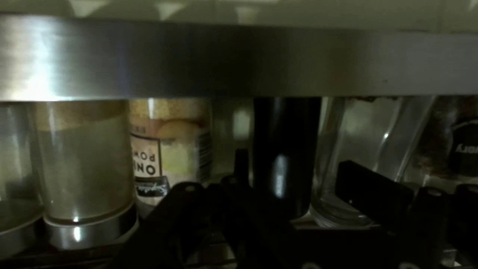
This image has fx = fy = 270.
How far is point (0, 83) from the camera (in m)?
0.080
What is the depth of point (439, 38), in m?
0.108
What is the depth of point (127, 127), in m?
0.140
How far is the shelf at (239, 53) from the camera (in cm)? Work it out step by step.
Physical size: about 2.3 cm
Opposite edges: (239, 26), (239, 96)
Apparent size = 96 - 26 = 70 px
Distance from the camera = focal length * physical size / apparent size = 270 * 2.3 / 70 = 8.9 cm
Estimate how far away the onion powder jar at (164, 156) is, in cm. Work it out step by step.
Physical size: about 4.0 cm
Opposite edges: (132, 158), (212, 155)
Apparent size = sqrt((212 - 132)^2 + (158 - 155)^2) = 80 px
Distance from the camera = focal length * physical size / apparent size = 270 * 4.0 / 80 = 13.5 cm
